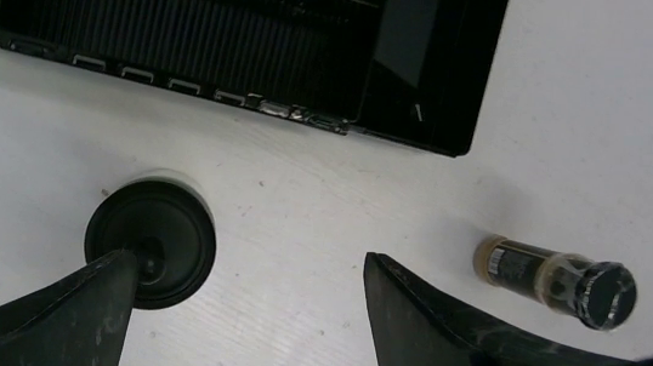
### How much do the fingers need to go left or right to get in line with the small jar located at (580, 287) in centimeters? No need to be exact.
Right 19 centimeters

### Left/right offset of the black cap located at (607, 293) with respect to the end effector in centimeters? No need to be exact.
Right 20 centimeters

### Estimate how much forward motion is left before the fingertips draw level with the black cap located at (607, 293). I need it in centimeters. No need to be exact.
5 centimeters

